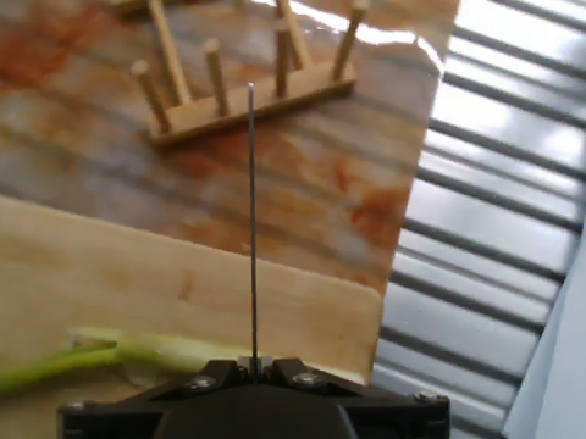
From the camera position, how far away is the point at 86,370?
1.124 ft

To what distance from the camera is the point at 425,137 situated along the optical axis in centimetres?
39.2

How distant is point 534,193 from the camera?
1.282 ft

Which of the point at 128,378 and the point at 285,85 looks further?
the point at 285,85

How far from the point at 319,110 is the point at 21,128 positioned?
0.214 metres

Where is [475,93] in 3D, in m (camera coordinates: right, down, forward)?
(0.128, -0.089, 0.395)

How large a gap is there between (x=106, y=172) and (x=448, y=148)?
0.242 m

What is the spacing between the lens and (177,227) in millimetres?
384

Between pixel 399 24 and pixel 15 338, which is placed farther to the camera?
pixel 399 24

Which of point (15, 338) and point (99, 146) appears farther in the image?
point (99, 146)

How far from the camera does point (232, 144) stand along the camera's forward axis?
38.9cm

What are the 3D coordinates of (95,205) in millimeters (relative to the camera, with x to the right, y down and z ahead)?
(-140, -10, 384)

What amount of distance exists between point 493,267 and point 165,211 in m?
0.231

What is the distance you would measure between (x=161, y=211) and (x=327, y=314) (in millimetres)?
135

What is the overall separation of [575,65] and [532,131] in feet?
0.183

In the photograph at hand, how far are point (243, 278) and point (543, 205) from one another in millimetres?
212

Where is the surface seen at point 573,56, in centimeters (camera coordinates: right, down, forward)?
(19.6, -11.4, 39.7)

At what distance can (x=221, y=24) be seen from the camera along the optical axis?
0.394 meters

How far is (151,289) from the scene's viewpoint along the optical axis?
0.365 meters

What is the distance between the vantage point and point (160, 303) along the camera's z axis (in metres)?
0.365

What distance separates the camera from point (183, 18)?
39.5 centimetres
